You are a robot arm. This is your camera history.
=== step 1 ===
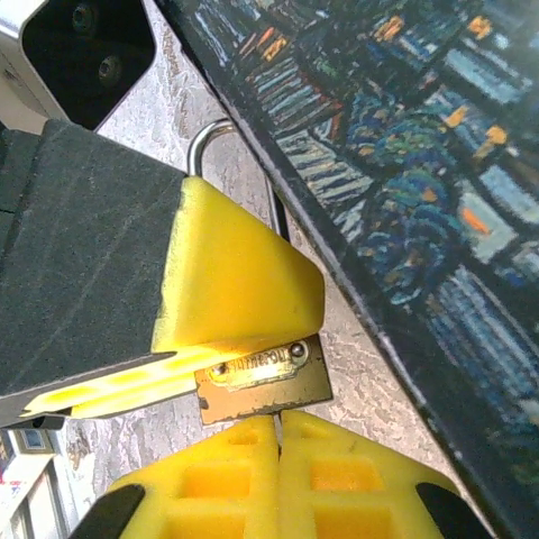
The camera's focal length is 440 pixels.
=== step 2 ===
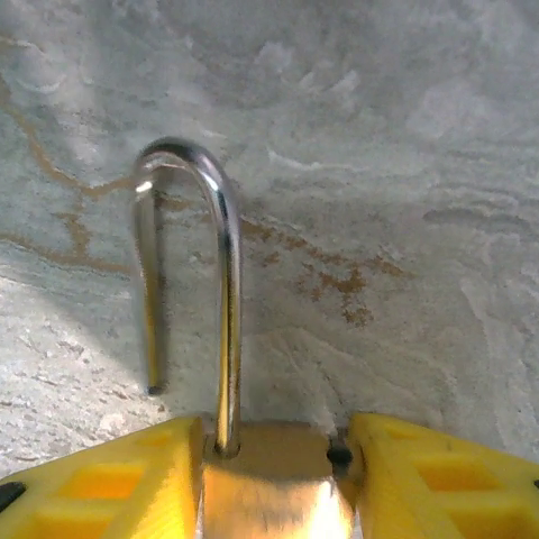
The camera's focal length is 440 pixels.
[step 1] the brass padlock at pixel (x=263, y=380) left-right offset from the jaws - 0.4 centimeters left
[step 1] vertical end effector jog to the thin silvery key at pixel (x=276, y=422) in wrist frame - 0.7 centimeters up
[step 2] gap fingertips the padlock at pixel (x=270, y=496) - 2.2 centimeters
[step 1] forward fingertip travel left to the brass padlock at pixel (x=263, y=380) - 0.8 centimeters
